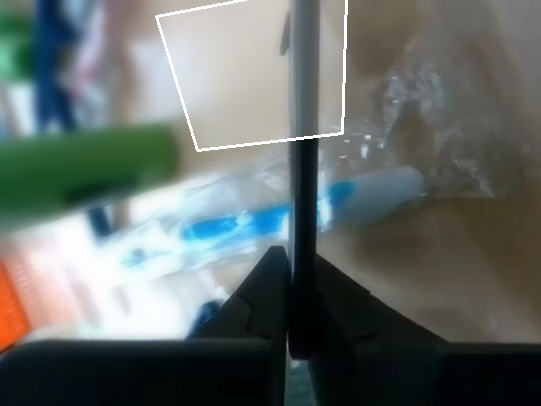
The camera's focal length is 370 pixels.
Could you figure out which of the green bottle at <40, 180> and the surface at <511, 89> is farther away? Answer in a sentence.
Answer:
The farther one is the green bottle at <40, 180>.
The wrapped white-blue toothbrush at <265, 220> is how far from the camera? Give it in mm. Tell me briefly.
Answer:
Roughly 112 millimetres from the viewpoint.
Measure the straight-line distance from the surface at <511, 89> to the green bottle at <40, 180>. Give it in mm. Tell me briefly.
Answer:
Around 120 millimetres, point to point.
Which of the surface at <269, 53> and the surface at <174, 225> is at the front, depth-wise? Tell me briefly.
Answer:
The surface at <269, 53>, by the look of it.
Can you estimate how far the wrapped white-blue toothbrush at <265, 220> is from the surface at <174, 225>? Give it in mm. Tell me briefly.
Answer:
roughly 50 millimetres
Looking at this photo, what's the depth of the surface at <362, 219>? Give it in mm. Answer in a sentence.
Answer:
I'd estimate 93 millimetres.
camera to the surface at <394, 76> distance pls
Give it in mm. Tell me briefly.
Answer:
85 millimetres, roughly.
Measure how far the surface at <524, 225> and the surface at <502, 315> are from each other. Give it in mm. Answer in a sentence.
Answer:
It's about 23 millimetres.
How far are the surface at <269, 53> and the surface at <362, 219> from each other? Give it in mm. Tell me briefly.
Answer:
54 millimetres or so.
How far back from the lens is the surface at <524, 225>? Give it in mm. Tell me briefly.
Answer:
About 77 millimetres.
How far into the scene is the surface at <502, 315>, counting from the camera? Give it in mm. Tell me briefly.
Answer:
Somewhere near 85 millimetres.
